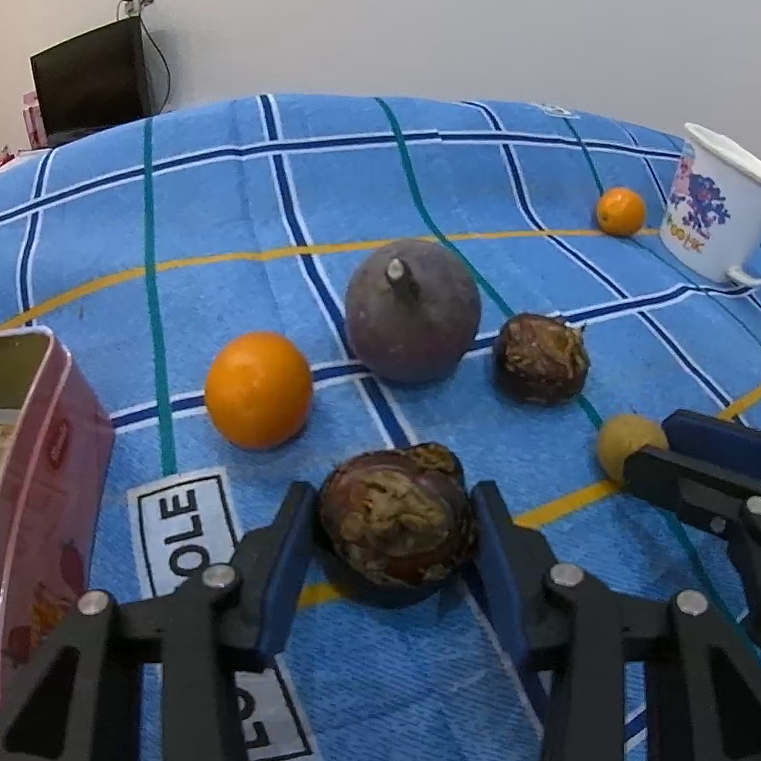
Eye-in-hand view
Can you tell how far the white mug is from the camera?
Approx. 0.204 metres.
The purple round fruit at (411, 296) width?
Approx. 0.047 metres.
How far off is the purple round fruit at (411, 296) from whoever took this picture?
Approx. 0.131 metres.
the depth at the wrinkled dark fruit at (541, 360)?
Approx. 0.151 metres.
